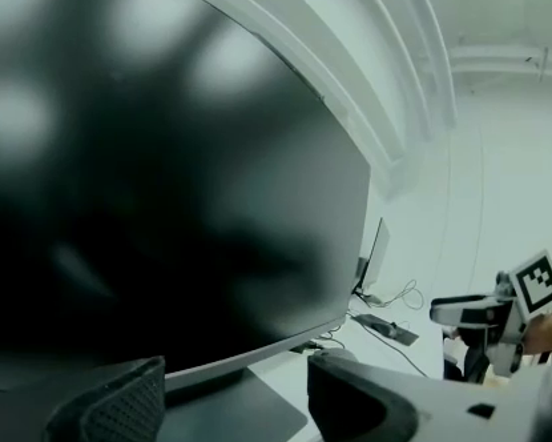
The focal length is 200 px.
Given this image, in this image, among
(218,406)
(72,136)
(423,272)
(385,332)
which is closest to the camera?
(72,136)

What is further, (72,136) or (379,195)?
(379,195)

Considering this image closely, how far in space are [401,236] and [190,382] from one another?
204.3 centimetres

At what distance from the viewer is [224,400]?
206 millimetres

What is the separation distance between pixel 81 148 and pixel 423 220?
214.1 cm

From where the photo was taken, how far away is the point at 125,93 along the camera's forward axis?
0.091 m

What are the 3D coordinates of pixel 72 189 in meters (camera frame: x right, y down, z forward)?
(-0.101, -0.021, 0.073)

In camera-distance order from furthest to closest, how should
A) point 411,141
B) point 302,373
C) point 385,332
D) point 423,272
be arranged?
point 411,141
point 423,272
point 385,332
point 302,373

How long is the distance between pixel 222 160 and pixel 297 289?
165 millimetres

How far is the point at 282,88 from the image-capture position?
19.4cm

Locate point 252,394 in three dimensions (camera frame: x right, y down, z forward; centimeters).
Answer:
(-2.8, 26.0, 23.2)

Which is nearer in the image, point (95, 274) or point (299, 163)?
point (95, 274)

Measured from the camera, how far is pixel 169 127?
0.113 m

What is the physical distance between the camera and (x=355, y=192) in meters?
0.349

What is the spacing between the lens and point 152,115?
10.5 centimetres

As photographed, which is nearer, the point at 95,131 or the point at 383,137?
the point at 95,131

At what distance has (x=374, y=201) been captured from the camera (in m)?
1.577

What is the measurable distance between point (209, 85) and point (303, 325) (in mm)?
281

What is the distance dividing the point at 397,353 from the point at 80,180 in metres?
0.759

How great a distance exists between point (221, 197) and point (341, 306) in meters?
0.311

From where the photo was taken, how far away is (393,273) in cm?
172.6

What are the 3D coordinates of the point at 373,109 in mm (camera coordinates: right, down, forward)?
(681, -781, 1321)

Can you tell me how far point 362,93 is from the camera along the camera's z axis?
1199mm
